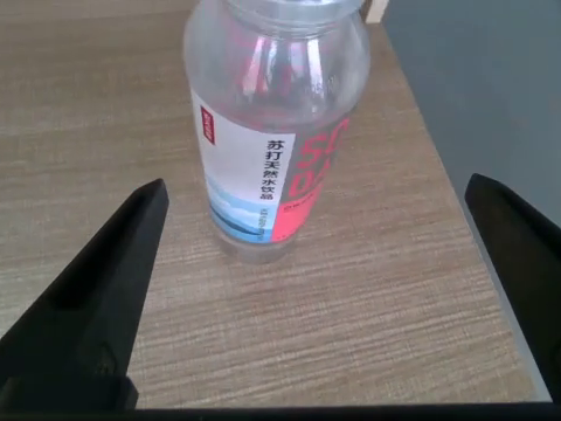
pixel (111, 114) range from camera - 26 cm
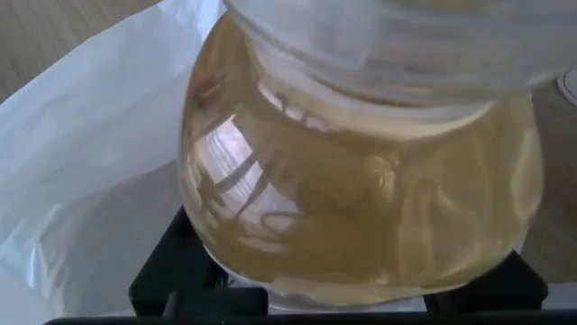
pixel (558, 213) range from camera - 18 cm
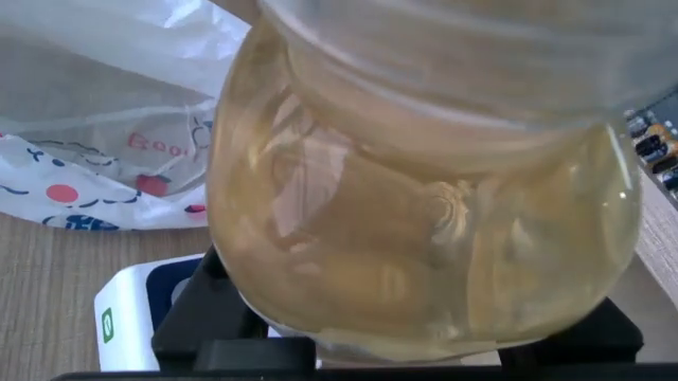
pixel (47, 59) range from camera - 28 cm
